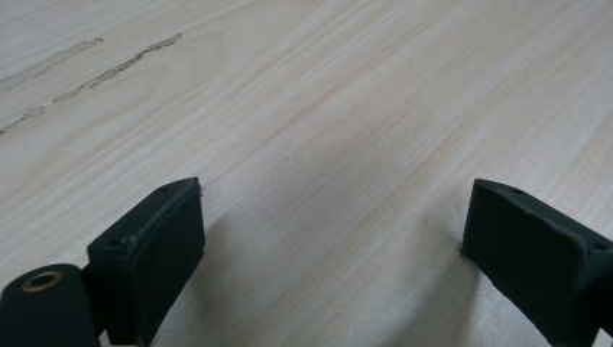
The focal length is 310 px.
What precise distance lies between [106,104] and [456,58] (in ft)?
0.520

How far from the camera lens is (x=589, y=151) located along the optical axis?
0.405 ft

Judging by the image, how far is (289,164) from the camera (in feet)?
0.397

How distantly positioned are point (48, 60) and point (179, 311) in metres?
0.136

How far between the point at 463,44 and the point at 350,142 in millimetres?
80

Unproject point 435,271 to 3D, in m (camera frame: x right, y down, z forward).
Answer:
(0.043, 0.032, 0.103)

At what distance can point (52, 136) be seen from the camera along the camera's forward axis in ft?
0.417

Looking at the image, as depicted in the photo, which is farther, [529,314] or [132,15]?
[132,15]

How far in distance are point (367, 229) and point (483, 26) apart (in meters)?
0.123

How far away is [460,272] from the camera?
0.338 feet

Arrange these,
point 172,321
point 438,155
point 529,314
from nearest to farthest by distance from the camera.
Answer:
point 529,314 < point 172,321 < point 438,155

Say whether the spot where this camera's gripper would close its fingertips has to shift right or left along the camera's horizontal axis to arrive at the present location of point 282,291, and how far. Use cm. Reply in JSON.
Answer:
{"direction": "left", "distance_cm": 1.7}

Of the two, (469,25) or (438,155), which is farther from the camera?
(469,25)

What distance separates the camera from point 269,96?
136mm

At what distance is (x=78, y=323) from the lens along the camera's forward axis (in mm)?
47

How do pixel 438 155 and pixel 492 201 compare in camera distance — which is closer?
pixel 492 201

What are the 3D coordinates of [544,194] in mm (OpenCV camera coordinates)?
(88, 8, 115)

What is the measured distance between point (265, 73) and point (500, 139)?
10.3 cm

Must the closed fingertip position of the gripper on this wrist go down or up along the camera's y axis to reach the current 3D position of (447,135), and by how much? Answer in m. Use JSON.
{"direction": "up", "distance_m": 0.023}

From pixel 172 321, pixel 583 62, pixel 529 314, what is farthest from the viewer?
pixel 583 62

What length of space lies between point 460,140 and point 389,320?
7.5cm

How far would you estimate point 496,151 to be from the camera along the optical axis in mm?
123

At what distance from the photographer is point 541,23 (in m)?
0.157

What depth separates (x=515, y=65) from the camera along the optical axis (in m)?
0.144

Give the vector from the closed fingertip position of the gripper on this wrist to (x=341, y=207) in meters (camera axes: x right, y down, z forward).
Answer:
(0.003, 0.005, 0.000)

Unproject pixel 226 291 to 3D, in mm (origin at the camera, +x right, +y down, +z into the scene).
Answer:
(-26, 38, 101)

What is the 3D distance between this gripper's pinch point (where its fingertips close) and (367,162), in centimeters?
2.0
